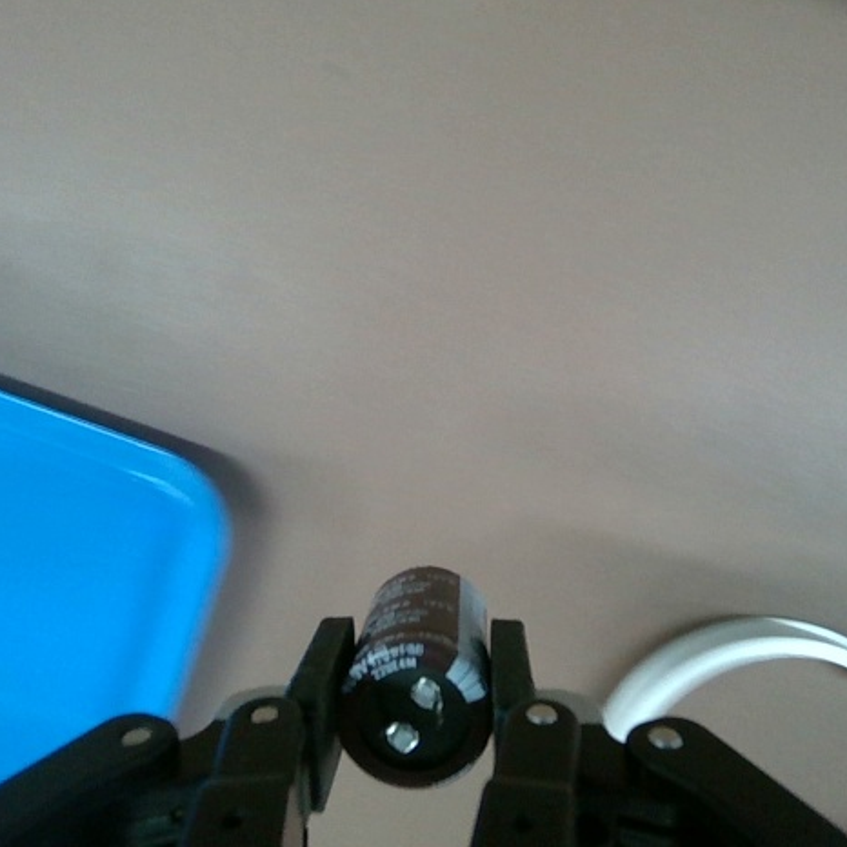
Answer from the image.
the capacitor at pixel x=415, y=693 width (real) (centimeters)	3
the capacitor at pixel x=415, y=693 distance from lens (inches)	5
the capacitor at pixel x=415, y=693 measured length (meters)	0.05
